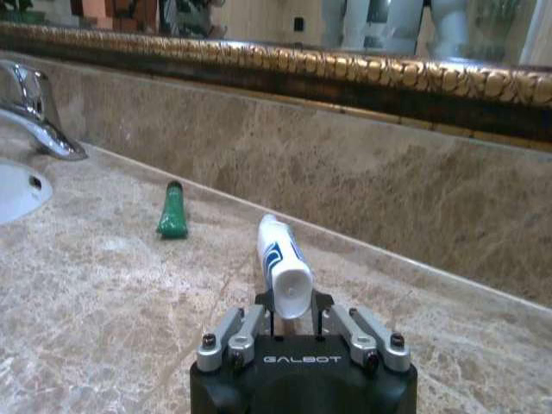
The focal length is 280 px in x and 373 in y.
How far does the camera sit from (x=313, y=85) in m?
0.365

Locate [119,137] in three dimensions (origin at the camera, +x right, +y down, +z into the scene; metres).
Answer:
(-0.316, -0.113, 0.559)

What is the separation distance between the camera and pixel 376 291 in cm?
29.8

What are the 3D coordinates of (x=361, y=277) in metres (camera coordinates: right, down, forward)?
(0.095, 0.054, 0.317)

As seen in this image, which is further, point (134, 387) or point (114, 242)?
point (114, 242)

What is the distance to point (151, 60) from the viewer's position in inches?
18.84

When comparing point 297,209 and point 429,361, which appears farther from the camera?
point 297,209

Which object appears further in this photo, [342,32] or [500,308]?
[342,32]

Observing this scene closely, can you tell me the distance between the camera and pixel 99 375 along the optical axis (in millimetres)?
192

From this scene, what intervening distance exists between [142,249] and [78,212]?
128 millimetres

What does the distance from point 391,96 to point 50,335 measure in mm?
368

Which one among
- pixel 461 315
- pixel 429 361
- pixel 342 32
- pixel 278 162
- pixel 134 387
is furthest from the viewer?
pixel 342 32

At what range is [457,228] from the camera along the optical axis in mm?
325

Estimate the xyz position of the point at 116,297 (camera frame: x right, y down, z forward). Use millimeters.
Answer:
(-145, 57, 253)

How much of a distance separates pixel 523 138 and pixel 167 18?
1.416 metres

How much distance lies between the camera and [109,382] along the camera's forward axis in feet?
0.619

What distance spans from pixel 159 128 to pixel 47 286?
300 millimetres

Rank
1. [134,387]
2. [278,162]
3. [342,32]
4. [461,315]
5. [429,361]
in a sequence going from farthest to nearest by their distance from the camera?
[342,32] → [278,162] → [461,315] → [429,361] → [134,387]

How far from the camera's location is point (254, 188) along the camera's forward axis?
44.0 centimetres

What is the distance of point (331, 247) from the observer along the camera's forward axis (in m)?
0.362

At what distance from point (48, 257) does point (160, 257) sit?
110 millimetres

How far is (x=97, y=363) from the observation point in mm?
199

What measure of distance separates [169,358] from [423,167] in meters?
0.304
